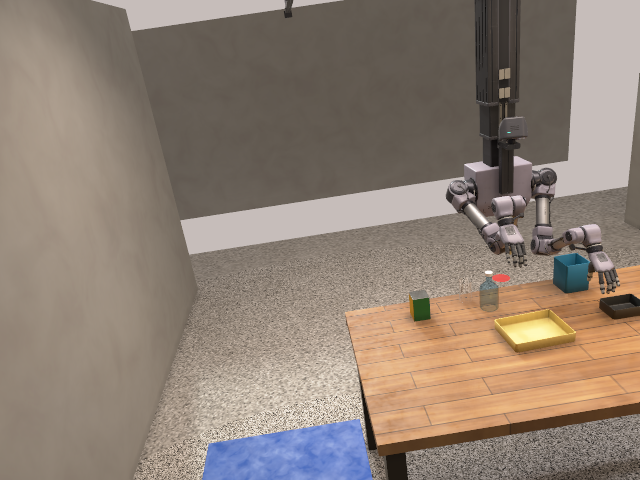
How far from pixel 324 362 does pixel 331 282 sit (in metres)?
1.25

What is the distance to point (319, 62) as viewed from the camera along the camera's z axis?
258.34 inches

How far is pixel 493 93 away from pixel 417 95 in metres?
4.78

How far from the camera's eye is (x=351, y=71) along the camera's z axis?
21.768 ft

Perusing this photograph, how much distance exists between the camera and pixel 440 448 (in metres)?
2.67

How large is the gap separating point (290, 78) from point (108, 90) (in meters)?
3.64

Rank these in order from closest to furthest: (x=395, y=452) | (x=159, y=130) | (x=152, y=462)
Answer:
1. (x=395, y=452)
2. (x=152, y=462)
3. (x=159, y=130)

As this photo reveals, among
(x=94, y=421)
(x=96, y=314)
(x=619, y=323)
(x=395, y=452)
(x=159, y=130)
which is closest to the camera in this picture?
(x=395, y=452)

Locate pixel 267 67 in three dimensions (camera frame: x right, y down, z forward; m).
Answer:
(-0.704, -2.313, 6.535)

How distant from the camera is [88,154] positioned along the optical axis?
112.05 inches

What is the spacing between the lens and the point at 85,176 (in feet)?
9.06

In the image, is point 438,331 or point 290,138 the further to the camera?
point 290,138

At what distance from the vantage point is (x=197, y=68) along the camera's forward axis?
647.4cm

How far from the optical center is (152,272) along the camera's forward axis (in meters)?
3.64

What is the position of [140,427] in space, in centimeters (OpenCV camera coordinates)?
(-109.8, 114.7, 298.1)

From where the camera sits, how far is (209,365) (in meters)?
3.69

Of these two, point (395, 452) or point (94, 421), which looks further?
point (94, 421)

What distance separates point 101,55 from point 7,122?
142.8 centimetres

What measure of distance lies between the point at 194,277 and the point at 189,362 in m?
1.28

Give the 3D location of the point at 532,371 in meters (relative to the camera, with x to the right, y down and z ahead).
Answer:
(0.820, 0.508, 1.881)

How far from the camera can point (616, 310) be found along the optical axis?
2.09 meters

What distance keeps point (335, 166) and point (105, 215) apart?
14.801 ft
